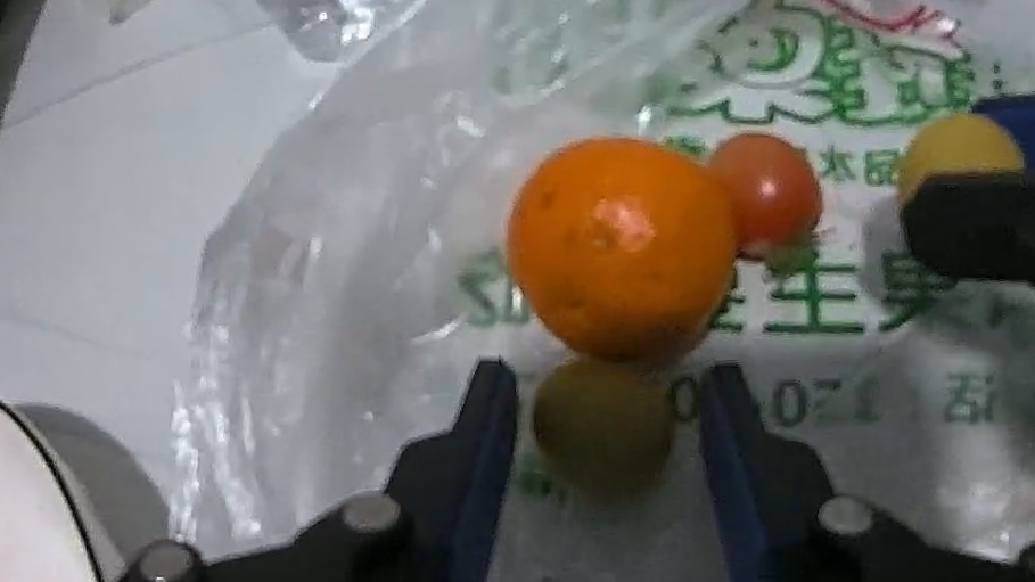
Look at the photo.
With x counting up from the image's left edge, would assigning the red tomato at column 765, row 190's x to the small brown-yellow fruit at column 604, row 427 by mistake give an x that is too large or too small?
Answer:
too large
If a scanner moves across this frame right to left, which of the red tomato at column 765, row 190 or the small brown-yellow fruit at column 604, row 427 gets scanned earlier?
Answer:
the red tomato
Which border of the frame, left or right, lies furthest from the printed plastic bag at column 791, row 23?
Answer:
left
If a banner gradually covered the image from the bottom up, which of the small brown-yellow fruit at column 604, row 427 or the red tomato at column 765, row 190 would be hidden first?
Answer:
the small brown-yellow fruit
